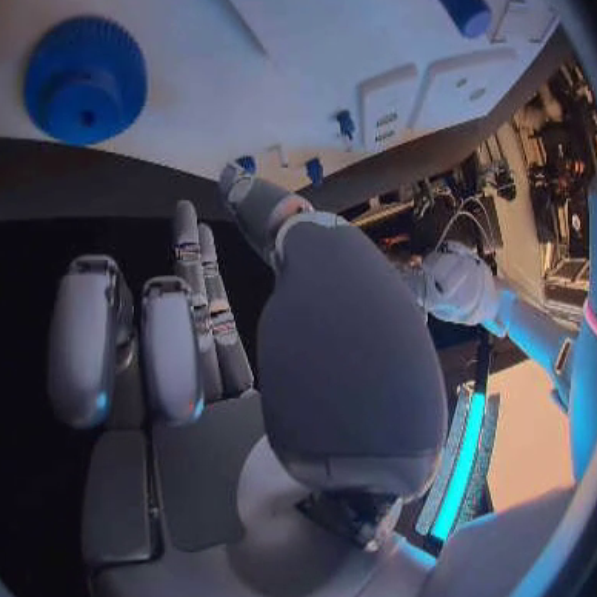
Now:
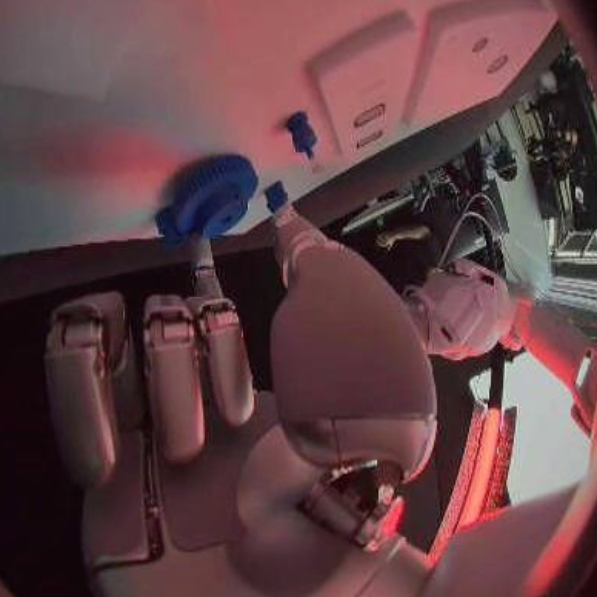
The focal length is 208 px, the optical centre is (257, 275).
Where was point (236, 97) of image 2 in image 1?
[320, 94]
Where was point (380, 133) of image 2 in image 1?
[392, 132]
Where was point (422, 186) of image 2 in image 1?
[422, 194]
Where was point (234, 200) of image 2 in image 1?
moved
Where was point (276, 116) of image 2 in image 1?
[332, 109]
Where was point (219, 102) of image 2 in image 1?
[312, 95]
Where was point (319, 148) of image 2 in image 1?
[355, 135]
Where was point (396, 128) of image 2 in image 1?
[403, 131]
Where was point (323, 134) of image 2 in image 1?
[356, 127]
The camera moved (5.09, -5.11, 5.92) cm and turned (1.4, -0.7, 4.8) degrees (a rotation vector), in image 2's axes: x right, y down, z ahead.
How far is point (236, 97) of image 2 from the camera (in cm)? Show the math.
Same point in image 1: (320, 94)
Lens distortion: too large to triangulate
Depth by eye ≈ 7.9 cm
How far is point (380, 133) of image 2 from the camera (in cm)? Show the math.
Same point in image 1: (392, 132)
Lens distortion: too large to triangulate
Depth by eye ≈ 14.2 cm
